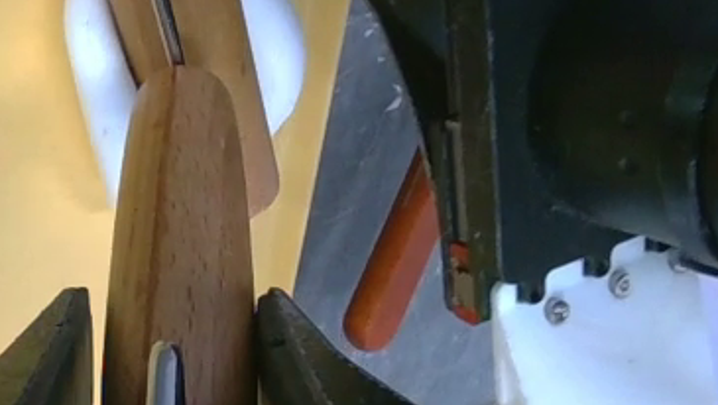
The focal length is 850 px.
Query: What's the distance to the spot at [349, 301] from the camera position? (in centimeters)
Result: roughly 39.8 centimetres
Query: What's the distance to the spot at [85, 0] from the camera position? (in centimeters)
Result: roughly 19.4 centimetres
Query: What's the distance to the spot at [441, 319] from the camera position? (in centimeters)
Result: roughly 48.3 centimetres
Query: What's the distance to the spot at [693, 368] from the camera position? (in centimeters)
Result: roughly 21.9 centimetres
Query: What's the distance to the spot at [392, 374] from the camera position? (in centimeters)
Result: roughly 47.5 centimetres
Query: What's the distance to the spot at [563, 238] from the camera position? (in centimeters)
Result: roughly 19.8 centimetres
